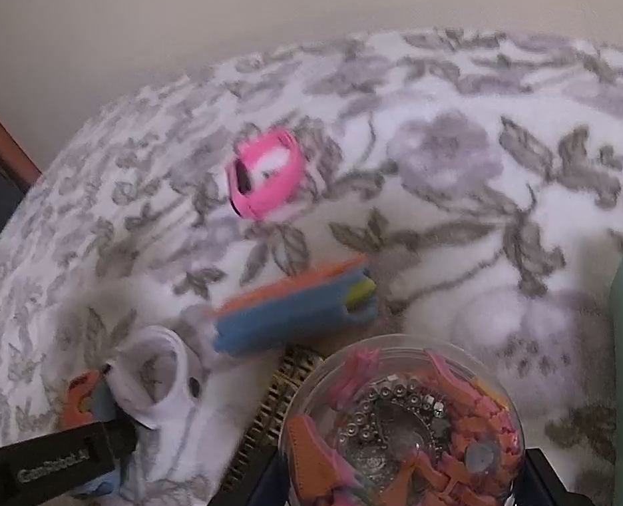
What's the z-distance of the spot at pixel [383, 192] from the camera? (Unit: mm)

221

In terms of distance from the camera, does the spot at pixel [578, 242] exceed the spot at pixel [289, 191]? Yes or no?

no

What's the camera depth reading for the spot at pixel [120, 301]? (Unit: mm)

261

How much distance lies between the spot at pixel [274, 203] and the spot at pixel [578, 242], point to point? (Unit: mm)

169

Need depth of the spot at pixel [274, 203] from the camera. (Unit: mm)

247

